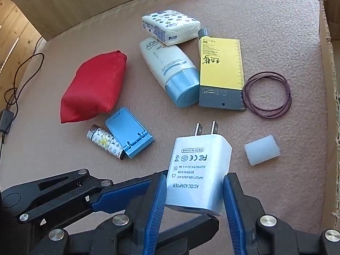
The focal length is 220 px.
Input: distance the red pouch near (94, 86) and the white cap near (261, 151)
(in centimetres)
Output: 21.8 centimetres.
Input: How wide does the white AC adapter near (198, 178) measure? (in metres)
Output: 0.034 metres.
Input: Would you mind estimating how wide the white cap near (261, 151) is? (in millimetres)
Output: 28 millimetres.
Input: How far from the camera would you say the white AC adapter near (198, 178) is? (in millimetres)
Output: 114 millimetres.
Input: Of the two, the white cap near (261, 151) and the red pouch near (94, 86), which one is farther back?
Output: The red pouch.
